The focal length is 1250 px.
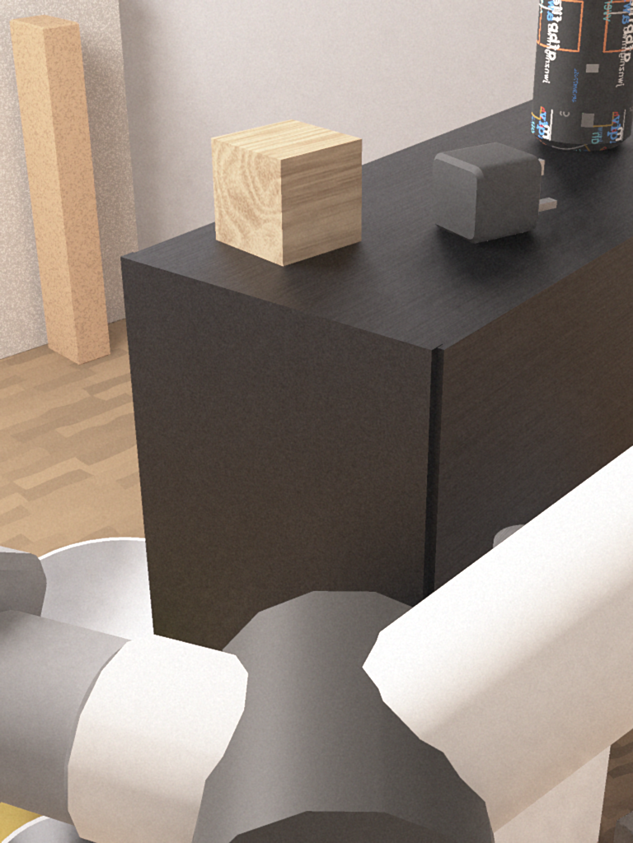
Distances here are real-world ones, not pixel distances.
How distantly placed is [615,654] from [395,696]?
58 mm

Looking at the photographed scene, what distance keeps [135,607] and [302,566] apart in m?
0.384

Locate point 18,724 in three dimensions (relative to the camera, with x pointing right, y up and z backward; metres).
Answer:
(-0.084, -0.086, -0.355)

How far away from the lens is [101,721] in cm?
34.4

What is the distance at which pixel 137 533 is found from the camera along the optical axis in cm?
225.5

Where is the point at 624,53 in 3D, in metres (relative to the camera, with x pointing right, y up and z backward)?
(0.189, 0.226, -0.768)

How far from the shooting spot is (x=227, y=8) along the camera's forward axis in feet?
10.121

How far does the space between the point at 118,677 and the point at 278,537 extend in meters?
0.289

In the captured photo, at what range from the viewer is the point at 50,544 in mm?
2227

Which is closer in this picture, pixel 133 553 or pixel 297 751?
pixel 297 751

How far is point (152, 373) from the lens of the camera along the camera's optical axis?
2.141 feet

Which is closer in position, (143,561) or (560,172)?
(560,172)

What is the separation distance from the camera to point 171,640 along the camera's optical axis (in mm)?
373

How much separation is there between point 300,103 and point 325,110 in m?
0.070

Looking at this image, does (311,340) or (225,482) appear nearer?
(311,340)

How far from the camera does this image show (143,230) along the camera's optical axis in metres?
3.289

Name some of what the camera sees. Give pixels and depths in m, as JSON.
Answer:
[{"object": "charger", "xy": [487, 192], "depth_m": 0.630}]

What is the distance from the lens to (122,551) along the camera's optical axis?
3.237 feet
